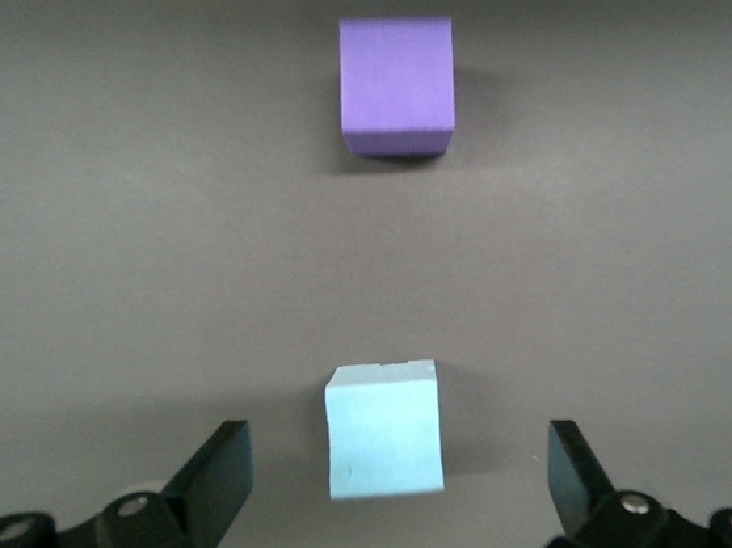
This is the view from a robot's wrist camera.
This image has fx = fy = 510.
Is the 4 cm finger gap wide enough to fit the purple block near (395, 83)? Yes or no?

No

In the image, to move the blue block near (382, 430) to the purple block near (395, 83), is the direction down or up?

Up

